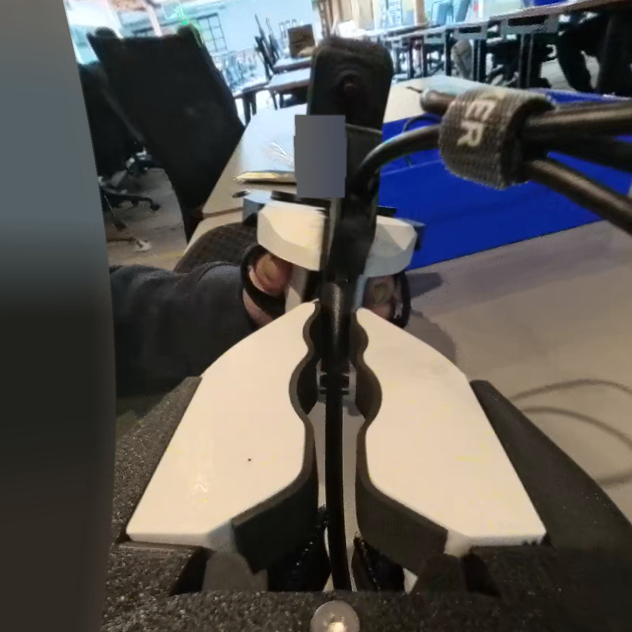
The distance between the lens and the point at (239, 181) is 85 centimeters.
In this image, the depth of the point at (185, 104) is roughly 126 centimeters.
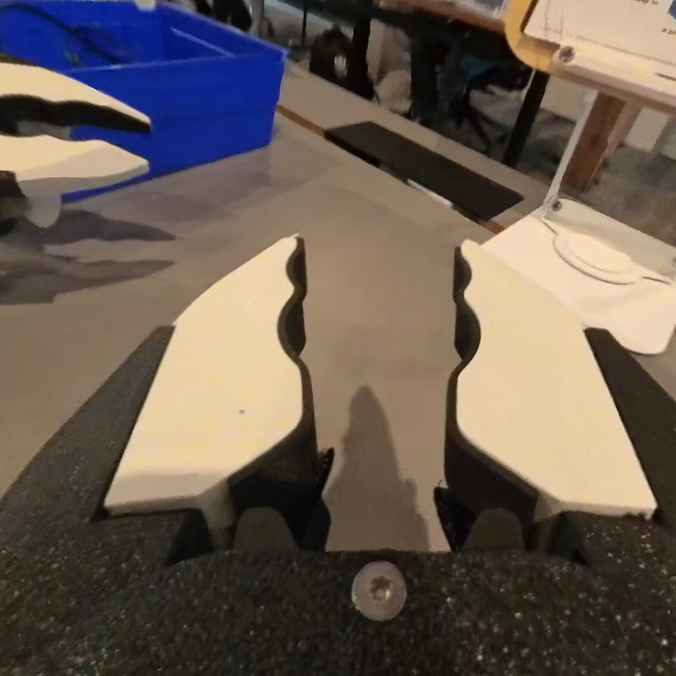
The distance between the lens and the point at (159, 22) is 52 centimeters.
In this image, the depth of the point at (456, 177) is roughly 51 centimeters.
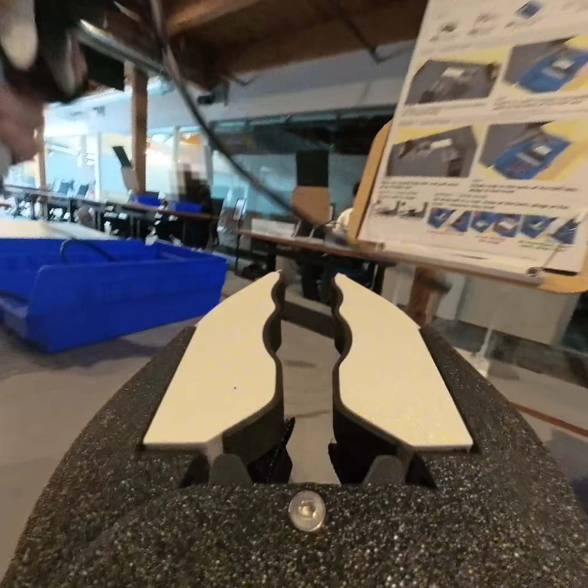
The distance between the lens and the point at (11, 381) is 30 centimeters.
In this image, the depth of the point at (59, 86) is roughly 22 centimeters.
